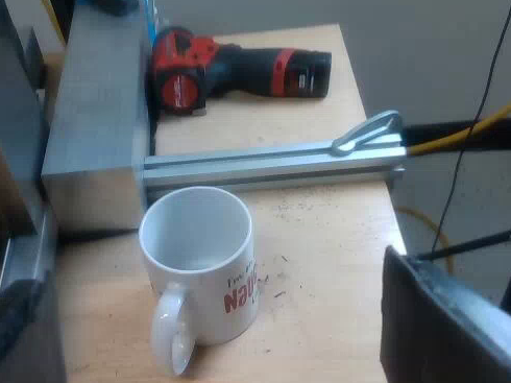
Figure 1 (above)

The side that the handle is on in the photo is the left.
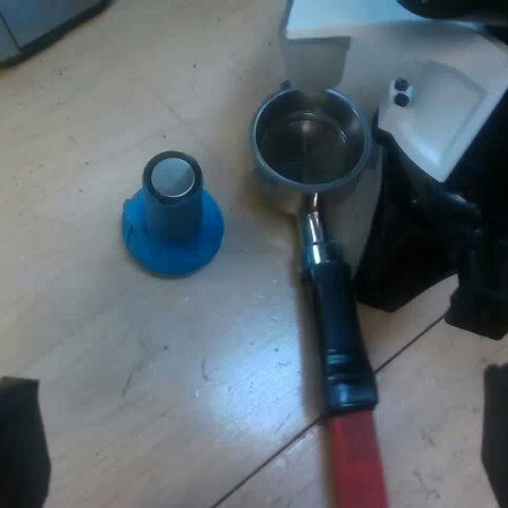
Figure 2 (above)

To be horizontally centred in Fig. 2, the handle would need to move left.
